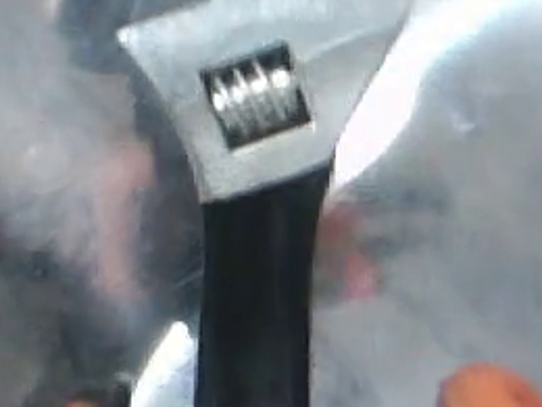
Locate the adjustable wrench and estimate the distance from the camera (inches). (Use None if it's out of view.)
(253, 120), 6.9in
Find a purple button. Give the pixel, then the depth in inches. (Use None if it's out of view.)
None
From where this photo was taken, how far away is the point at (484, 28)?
7.2in
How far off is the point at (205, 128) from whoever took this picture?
6.9in
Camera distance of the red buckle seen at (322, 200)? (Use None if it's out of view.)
None
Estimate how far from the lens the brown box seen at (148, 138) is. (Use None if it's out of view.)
None
